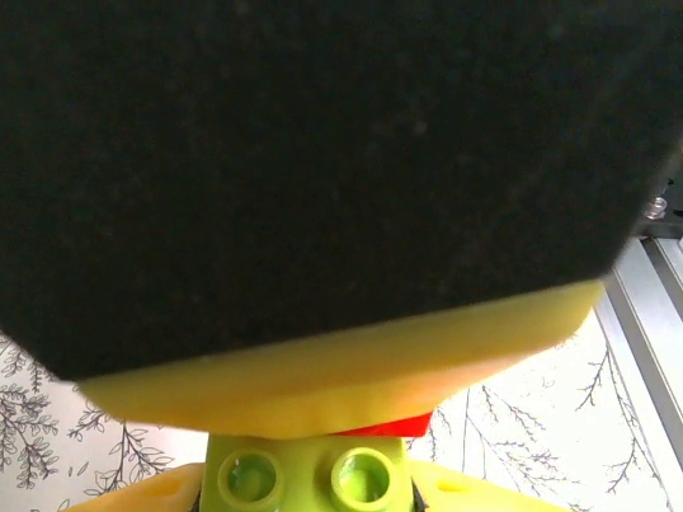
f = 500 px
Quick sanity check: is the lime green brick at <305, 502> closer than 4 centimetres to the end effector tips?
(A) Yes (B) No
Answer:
A
